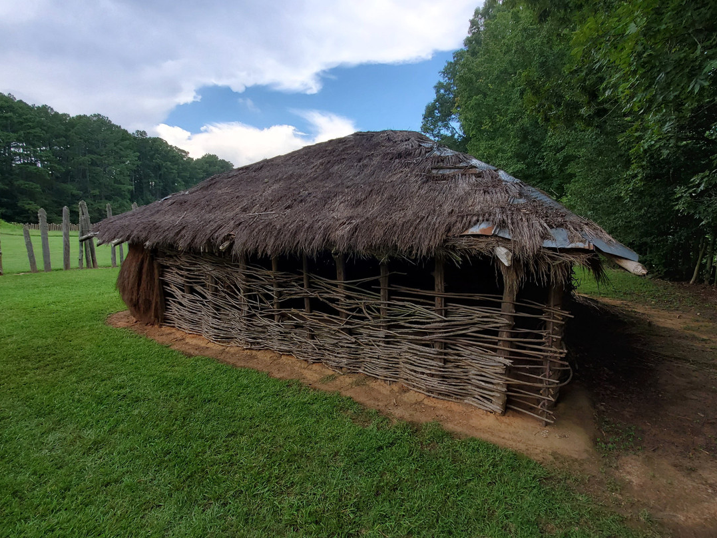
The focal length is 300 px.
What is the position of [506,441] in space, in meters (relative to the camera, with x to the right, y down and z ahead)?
(1.58, 1.83, 3.22)

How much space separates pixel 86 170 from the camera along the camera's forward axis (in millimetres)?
37680

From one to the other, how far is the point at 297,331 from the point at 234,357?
1.31 metres

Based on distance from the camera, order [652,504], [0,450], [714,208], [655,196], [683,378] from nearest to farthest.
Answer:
[652,504] → [0,450] → [683,378] → [714,208] → [655,196]

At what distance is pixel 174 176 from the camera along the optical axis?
5228cm

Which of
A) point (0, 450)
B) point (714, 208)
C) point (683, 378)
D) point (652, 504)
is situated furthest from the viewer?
point (714, 208)

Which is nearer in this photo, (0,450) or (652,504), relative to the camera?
(652,504)

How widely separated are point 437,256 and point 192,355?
4595 millimetres

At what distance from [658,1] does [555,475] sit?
4822mm

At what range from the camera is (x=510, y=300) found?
11.2ft

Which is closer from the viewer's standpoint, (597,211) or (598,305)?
(598,305)

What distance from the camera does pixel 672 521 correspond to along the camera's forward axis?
233cm

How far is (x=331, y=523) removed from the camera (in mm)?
2322

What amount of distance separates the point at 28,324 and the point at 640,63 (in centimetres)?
1173

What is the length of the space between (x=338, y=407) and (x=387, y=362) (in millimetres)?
957

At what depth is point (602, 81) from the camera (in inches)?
244

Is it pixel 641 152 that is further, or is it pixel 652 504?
pixel 641 152

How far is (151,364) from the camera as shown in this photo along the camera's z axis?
499 centimetres

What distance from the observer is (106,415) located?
3.67m

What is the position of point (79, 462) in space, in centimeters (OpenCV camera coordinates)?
(-271, 188, 295)

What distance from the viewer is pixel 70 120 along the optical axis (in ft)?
126

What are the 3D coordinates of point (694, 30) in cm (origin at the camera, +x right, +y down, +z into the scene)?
(374, -266, 338)

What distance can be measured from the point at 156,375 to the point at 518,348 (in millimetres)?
5281
